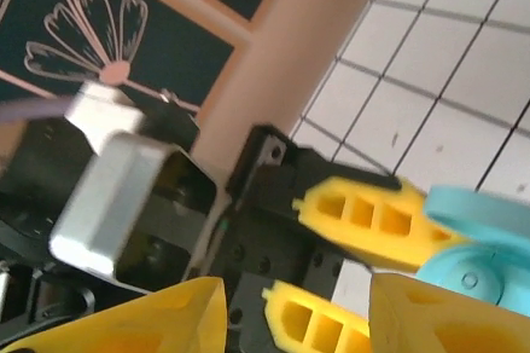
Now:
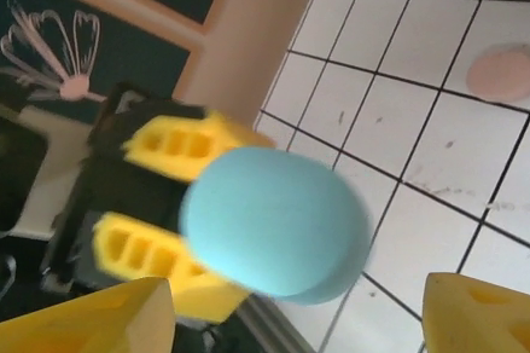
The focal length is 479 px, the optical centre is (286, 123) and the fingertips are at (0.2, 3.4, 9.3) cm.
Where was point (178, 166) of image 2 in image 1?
[370, 240]
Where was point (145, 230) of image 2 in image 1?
[331, 310]
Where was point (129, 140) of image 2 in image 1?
[300, 201]
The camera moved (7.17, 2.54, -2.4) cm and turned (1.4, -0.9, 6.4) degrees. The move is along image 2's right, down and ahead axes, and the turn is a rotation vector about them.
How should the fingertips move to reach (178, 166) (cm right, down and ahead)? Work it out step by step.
Same point in image 1: (370, 240)
Lens distortion: small
Corrected for the turn = (370, 240) rotated by (-1.4, 0.9, -6.4) degrees = (392, 242)
Shift in x = 392 - 178 = 214 px
Pixels from centre = 392 - 286 = 106 px
Depth = (focal length × move right - pixels from centre × move ahead) / shift = (479 × 7.17 - 106 × (-2.4)) / 214 = (3434.43 - (-254.4)) / 214 = 3688.83 / 214 = 17.2 cm
Right of the camera = (x - centre x) × depth / focal length = (178 - 286) × 17.2 / 479 = -3.9 cm
Down from the camera = (y - centre y) × depth / focal length = (166 - 123) × 17.2 / 479 = 1.5 cm
From the fingertips = (right, down, depth) - fingertips = (-3.9, 1.5, 17.2) - (0.2, 3.4, 9.3) = (-4.1, -1.9, 7.9) cm
Between the fingers? no
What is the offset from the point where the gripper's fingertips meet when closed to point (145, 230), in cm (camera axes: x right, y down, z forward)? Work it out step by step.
Same point in image 1: (331, 310)
Lens distortion: small
Corrected for the turn = (331, 310) rotated by (-1.4, 0.9, -6.4) degrees = (361, 317)
Shift in x = 361 - 145 = 216 px
Pixels from centre = 361 - 286 = 75 px
Depth = (focal length × move right - pixels from centre × move ahead) / shift = (479 × 7.17 - 75 × (-2.4)) / 216 = (3434.43 - (-180)) / 216 = 3614.43 / 216 = 16.7 cm
Right of the camera = (x - centre x) × depth / focal length = (145 - 286) × 16.7 / 479 = -4.9 cm
Down from the camera = (y - centre y) × depth / focal length = (230 - 123) × 16.7 / 479 = 3.7 cm
From the fingertips = (right, down, depth) - fingertips = (-4.9, 3.7, 16.7) - (0.2, 3.4, 9.3) = (-5.1, 0.3, 7.4) cm
Between the fingers? no
